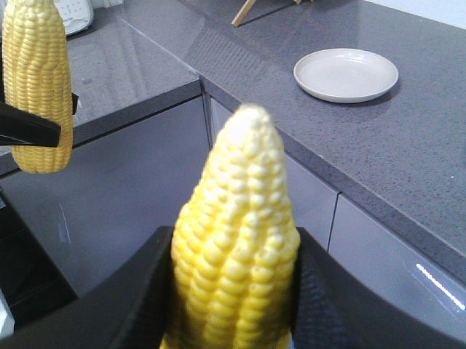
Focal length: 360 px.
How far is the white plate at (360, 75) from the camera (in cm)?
71.7
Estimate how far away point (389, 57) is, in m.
0.828
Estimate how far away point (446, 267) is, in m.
0.484
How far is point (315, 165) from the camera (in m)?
0.629
